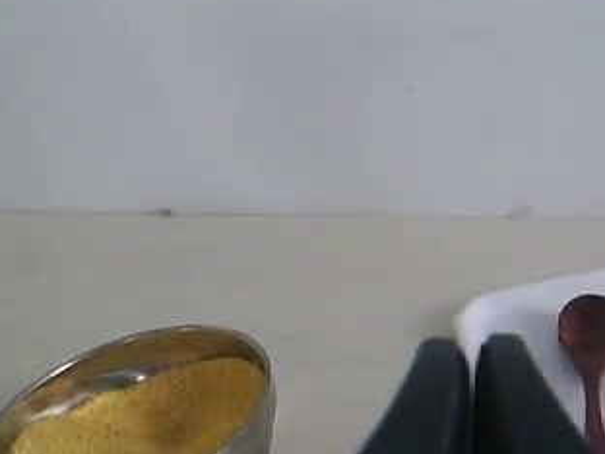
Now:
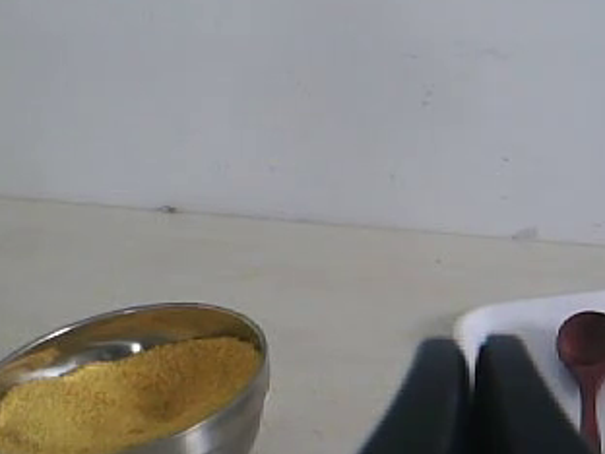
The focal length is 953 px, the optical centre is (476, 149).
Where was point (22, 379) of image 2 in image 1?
[32, 419]
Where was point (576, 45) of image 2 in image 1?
[556, 25]
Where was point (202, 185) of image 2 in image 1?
[194, 185]
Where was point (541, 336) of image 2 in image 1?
[543, 323]
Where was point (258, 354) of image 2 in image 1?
[263, 374]
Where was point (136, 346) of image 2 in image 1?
[141, 375]
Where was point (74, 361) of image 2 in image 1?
[82, 395]
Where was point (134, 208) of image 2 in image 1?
[129, 212]
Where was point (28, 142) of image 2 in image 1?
[15, 155]
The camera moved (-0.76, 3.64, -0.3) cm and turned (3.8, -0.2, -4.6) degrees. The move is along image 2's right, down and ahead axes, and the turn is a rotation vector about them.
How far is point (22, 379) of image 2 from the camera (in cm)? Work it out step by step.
Same point in image 1: (32, 419)
Lens distortion: small
Without the rotation = (32, 419) rotated by (-3.8, 0.2, 4.6) degrees = (4, 451)
Disparity in y = 451 - 379 = 72 px
Pixels from centre = 451 - 149 = 302 px
Depth = (focal length * move down - pixels from centre * move ahead) / disparity = (953 * 3.64 - 302 * (-0.3)) / 72 = (3468.92 - (-90.6)) / 72 = 3559.52 / 72 = 49.4 cm
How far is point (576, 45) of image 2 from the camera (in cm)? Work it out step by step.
Same point in image 1: (556, 25)
Lens distortion: small
Without the rotation = (556, 25) rotated by (-3.8, 0.2, 4.6) degrees = (566, 96)
Disparity in y = 96 - 45 = 51 px
Pixels from centre = 96 - 149 = -53 px
Depth = (focal length * move down - pixels from centre * move ahead) / disparity = (953 * 3.64 - (-53) * (-0.3)) / 51 = (3468.92 - 15.9) / 51 = 3453.02 / 51 = 67.7 cm
